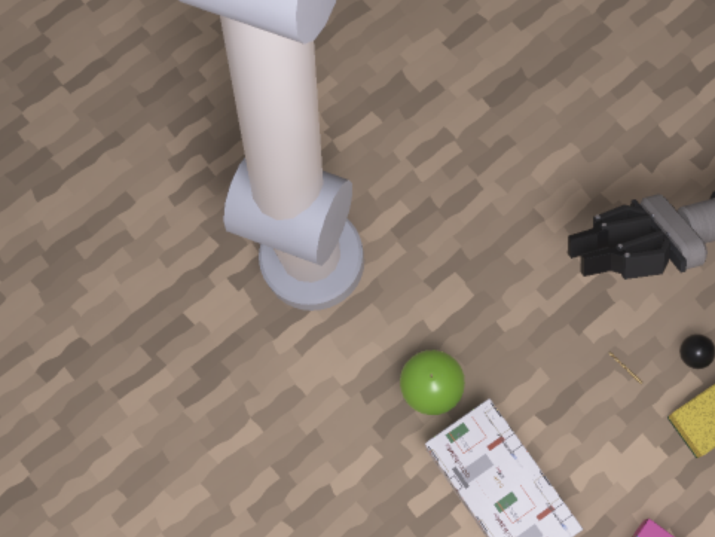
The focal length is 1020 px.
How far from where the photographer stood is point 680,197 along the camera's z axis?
1186 mm

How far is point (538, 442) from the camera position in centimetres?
111.7

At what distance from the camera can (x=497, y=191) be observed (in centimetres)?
120.9

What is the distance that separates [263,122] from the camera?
0.85 metres

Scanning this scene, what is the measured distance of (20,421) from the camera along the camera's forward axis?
118.0 cm

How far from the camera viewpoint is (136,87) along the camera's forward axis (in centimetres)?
129.2

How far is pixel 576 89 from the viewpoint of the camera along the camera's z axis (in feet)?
4.06
